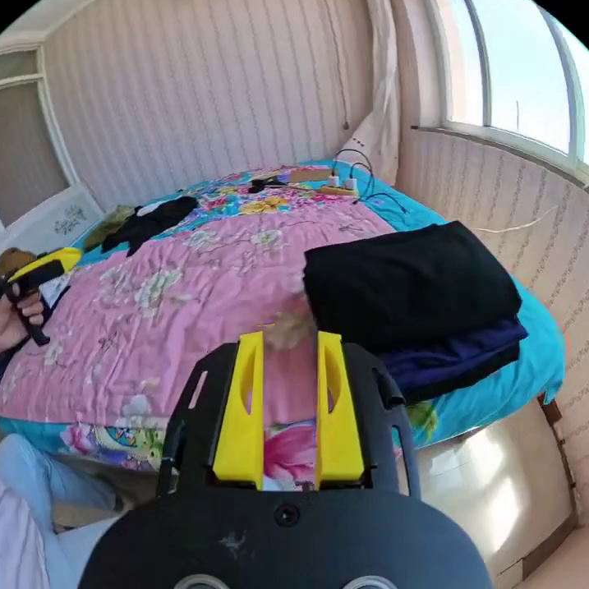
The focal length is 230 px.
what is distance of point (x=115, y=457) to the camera 0.249 meters
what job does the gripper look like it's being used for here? folding and stacking clothes
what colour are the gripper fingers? bright yellow
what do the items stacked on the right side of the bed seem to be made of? They look like they're made of soft fabric.
